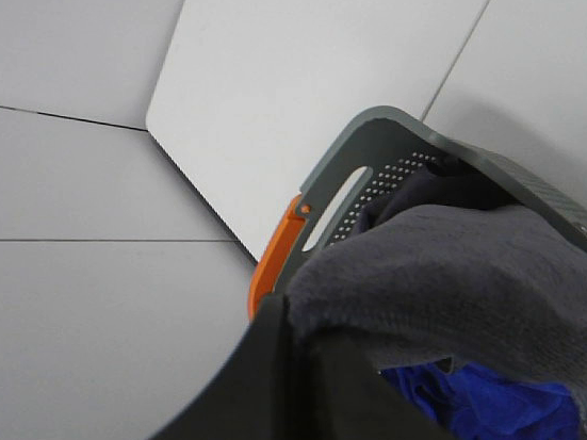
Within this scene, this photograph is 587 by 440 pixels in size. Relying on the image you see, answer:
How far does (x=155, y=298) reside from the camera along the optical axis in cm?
66.8

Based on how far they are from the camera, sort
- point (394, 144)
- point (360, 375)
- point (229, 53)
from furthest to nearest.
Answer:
1. point (229, 53)
2. point (394, 144)
3. point (360, 375)

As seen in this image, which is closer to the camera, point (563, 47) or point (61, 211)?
point (563, 47)

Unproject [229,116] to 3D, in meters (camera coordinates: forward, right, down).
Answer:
(0.868, -0.107, -0.172)

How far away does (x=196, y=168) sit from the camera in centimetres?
93.9

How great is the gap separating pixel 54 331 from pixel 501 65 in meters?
0.534

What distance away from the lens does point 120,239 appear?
0.743 m

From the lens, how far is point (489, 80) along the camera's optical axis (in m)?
0.546

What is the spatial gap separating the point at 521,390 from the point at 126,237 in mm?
537

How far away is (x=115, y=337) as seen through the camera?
0.584 meters

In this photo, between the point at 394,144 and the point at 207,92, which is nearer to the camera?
the point at 394,144

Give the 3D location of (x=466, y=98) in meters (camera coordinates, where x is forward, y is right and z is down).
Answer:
(0.565, 0.186, -0.131)

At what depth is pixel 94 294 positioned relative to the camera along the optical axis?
24.50 inches

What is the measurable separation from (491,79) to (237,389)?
0.540 m

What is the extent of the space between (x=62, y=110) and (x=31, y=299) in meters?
0.500

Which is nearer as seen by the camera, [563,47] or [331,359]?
[331,359]

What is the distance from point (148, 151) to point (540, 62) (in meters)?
0.731

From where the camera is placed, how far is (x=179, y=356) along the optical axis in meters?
0.606

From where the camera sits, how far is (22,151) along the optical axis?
812mm

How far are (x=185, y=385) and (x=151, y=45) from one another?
2.201ft

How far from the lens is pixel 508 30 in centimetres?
53.2

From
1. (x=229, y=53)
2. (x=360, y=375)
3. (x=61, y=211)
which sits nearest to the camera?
(x=360, y=375)

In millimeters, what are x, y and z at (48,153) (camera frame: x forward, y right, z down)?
(843, -393, -106)
